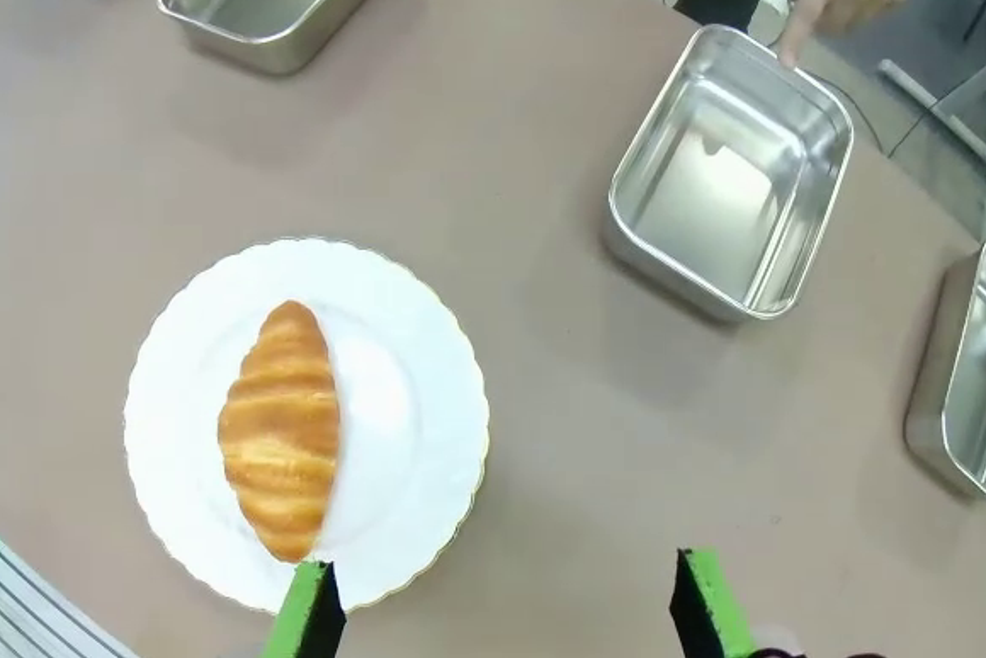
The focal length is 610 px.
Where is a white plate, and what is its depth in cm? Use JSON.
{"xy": [422, 492], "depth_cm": 34.9}
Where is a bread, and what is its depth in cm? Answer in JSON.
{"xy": [281, 429], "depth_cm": 31.2}
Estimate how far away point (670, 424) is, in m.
0.368
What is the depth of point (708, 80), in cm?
37.7
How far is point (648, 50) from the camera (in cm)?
38.4
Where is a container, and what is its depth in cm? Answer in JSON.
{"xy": [730, 194], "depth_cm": 37.8}
